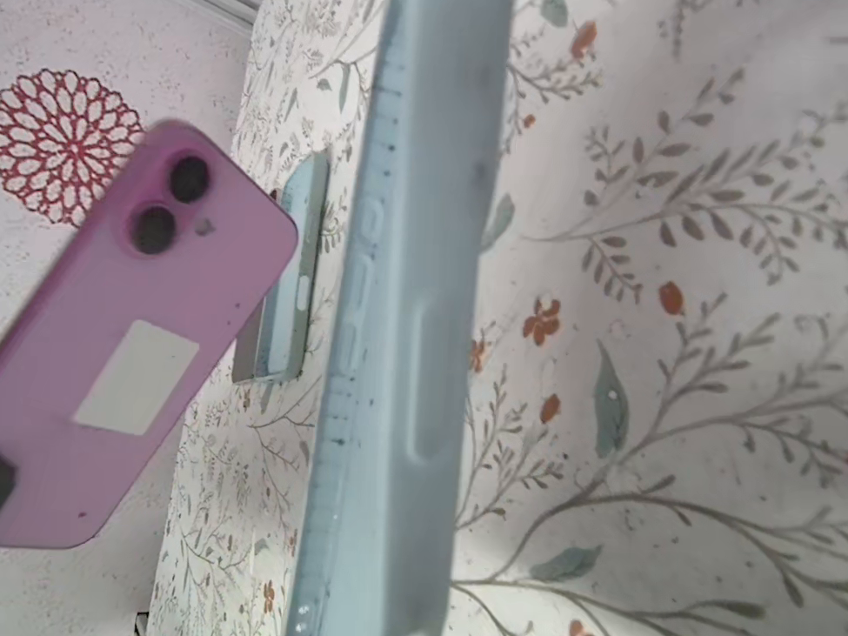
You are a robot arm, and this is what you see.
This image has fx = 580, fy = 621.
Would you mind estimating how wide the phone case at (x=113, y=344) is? 2.6 inches
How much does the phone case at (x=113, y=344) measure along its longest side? 4.8 inches
